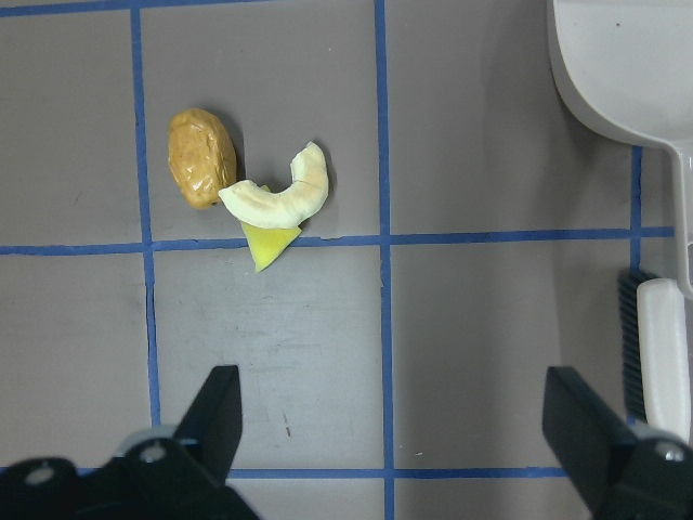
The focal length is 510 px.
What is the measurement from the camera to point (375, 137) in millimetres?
490

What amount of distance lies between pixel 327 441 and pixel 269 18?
0.420 m

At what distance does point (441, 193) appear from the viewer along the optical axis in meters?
0.491

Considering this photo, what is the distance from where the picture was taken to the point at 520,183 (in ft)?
1.600

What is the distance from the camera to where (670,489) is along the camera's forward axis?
3.60 inches

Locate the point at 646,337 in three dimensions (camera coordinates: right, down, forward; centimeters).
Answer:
(25.2, 6.8, 43.7)

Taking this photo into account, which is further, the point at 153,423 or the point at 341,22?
the point at 153,423

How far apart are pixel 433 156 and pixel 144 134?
0.285 metres

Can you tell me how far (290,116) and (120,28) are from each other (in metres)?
0.188

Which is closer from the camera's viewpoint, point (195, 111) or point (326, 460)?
point (195, 111)

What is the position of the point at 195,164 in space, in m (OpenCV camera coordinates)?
(-0.142, -0.084, 0.449)

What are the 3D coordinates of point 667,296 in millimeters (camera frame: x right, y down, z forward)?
(267, 32, 433)

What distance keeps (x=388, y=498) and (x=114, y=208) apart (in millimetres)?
402

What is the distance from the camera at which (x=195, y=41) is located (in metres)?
0.492

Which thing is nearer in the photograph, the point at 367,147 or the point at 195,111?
the point at 195,111

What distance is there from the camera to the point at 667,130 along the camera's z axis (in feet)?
1.559

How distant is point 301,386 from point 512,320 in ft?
0.720

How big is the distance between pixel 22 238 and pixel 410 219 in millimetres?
394

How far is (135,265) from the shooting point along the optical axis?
0.509 m

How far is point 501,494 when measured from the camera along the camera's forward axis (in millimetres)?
507

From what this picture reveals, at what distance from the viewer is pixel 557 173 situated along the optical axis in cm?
48.6
